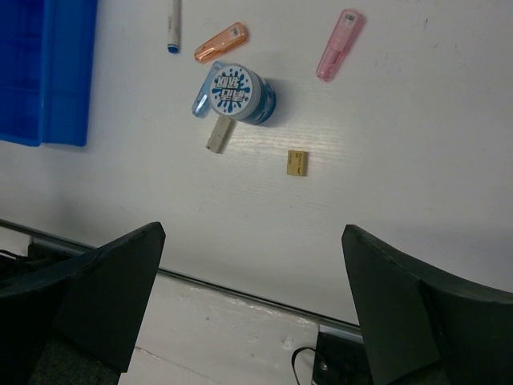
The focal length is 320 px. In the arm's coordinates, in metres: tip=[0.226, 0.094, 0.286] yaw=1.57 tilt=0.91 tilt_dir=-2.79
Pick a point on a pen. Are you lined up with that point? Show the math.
Pen: pixel (173, 26)
Spot straight below the gripper: (347, 198)
Gap right in the picture ≈ -0.254 m
Gap up in the picture ≈ 0.254 m
Picture right, in the arm's axes = (cos(yaw), sin(yaw)) = (cos(1.57), sin(1.57)) = (0.001, 1.000)
Picture up, in the arm's axes = (-sin(yaw), cos(yaw)) = (-1.000, 0.001)
Move = gap right × picture right + gap up × picture up = -0.254 × (0.001, 1.000) + 0.254 × (-1.000, 0.001) = (-0.254, -0.254) m
Target = tip + move = (0.226, 0.094) + (-0.254, -0.254) = (-0.028, -0.160) m
Distance to move = √((-0.254)² + (-0.254)²) = 0.359 m
Lined up (within 0.02 m)? 0.359 ≥ 0.02, so no
